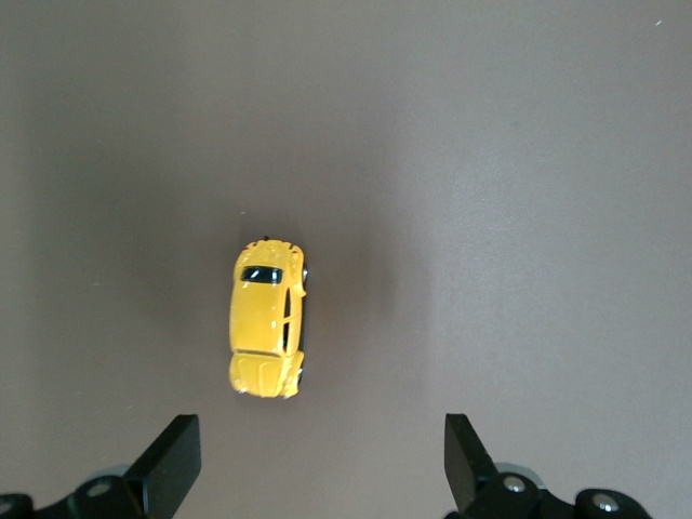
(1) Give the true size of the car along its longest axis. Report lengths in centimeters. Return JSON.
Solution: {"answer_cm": 10.4}
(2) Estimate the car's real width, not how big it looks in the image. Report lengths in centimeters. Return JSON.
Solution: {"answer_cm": 4.7}
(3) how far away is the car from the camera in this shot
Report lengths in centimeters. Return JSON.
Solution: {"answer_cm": 25.4}
